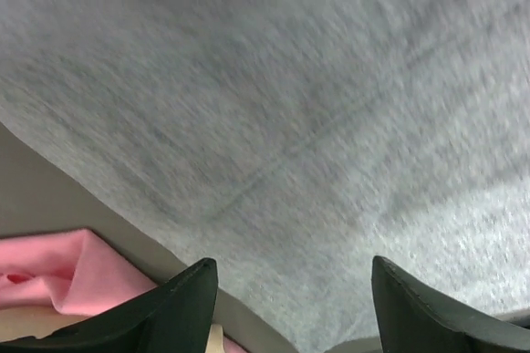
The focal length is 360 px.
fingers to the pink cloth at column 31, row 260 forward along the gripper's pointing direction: 2.2 centimeters
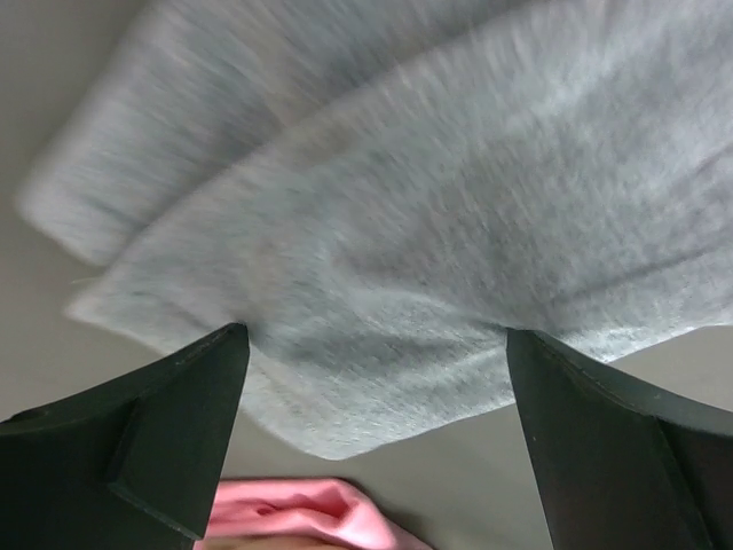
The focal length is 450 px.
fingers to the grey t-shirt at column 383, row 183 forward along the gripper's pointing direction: 1.5 centimeters
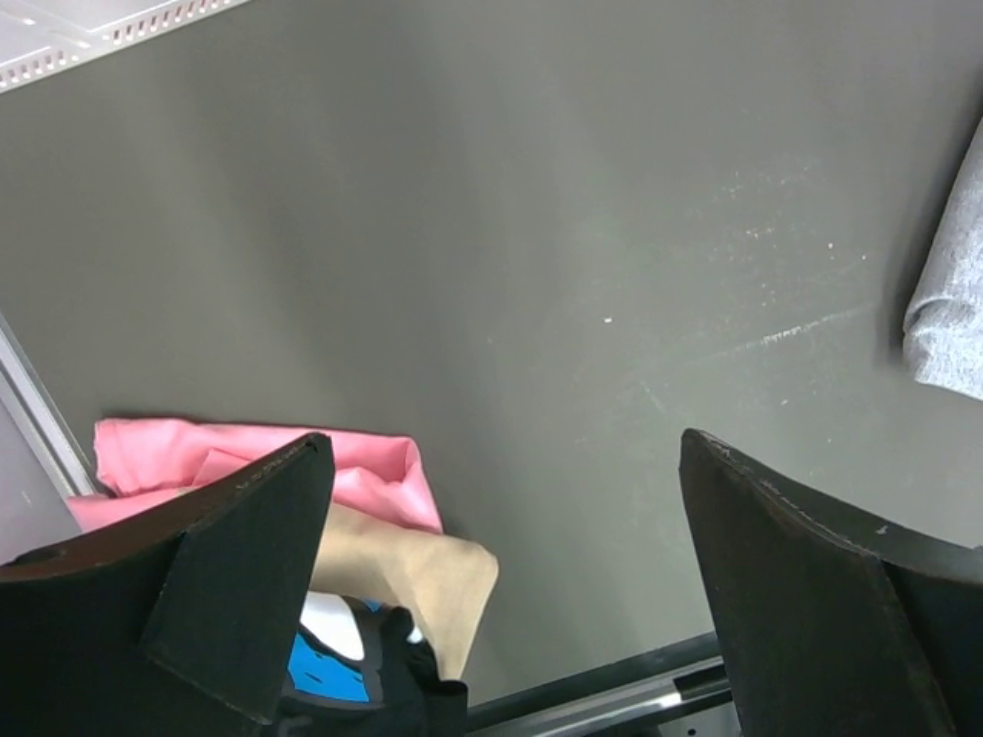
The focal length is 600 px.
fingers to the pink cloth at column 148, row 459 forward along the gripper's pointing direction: 9.5 centimeters
